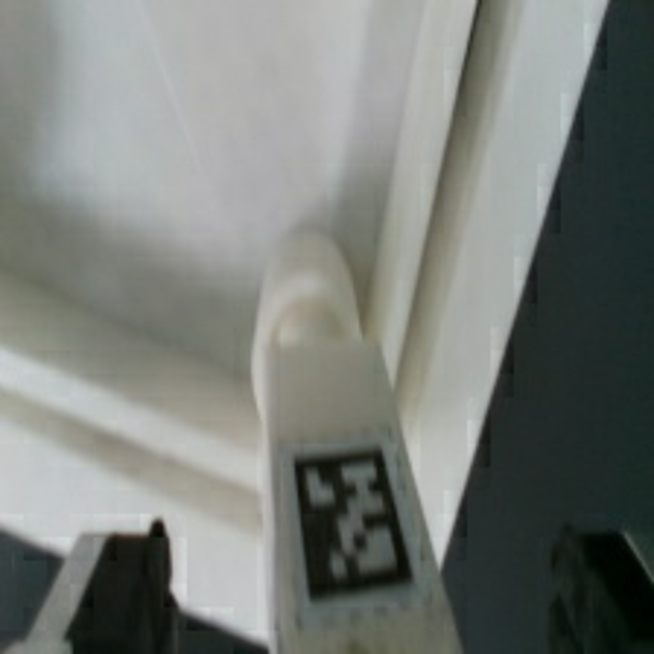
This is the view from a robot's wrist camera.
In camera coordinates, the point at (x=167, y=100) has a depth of 14 cm.
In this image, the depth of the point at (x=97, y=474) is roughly 13 cm.
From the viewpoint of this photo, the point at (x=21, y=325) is 14 cm away.
